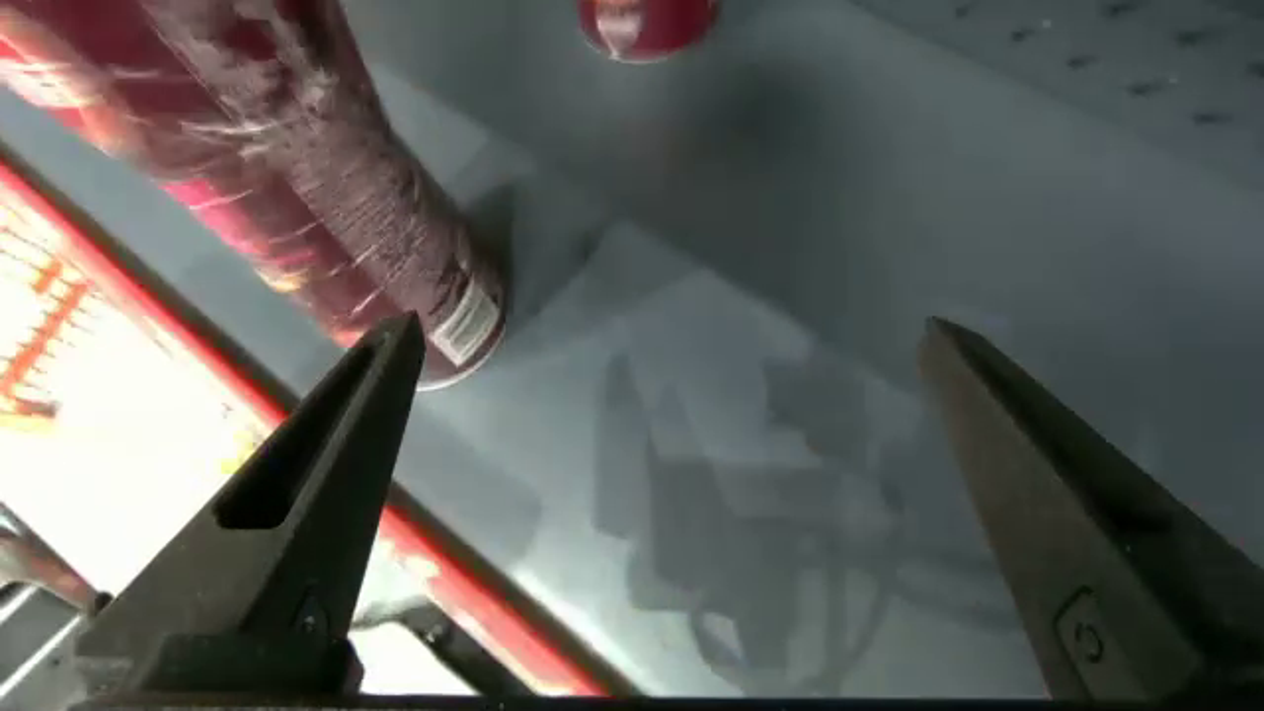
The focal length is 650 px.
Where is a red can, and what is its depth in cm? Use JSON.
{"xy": [638, 30], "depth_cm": 30.6}
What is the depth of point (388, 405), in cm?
10.4
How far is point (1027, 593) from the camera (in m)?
0.090
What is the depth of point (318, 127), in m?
0.159
